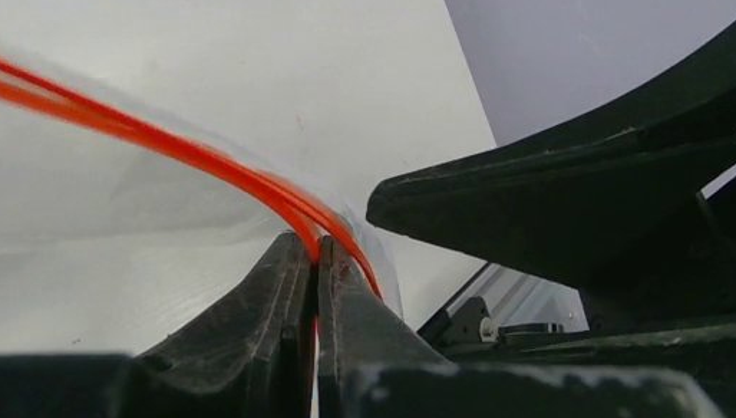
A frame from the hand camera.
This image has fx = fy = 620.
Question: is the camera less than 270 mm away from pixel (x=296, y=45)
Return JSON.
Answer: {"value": false}

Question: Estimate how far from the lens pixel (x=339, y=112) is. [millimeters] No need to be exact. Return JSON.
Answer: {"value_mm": 540}

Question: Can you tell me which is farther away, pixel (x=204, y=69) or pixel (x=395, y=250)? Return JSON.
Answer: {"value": "pixel (x=395, y=250)"}

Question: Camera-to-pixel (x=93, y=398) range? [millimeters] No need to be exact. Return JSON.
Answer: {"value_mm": 32}

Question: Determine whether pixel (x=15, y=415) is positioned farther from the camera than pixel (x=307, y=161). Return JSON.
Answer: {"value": false}

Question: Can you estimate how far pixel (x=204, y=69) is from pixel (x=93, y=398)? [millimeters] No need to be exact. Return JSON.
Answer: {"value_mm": 431}

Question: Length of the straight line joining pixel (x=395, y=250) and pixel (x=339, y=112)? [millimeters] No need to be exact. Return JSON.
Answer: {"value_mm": 133}

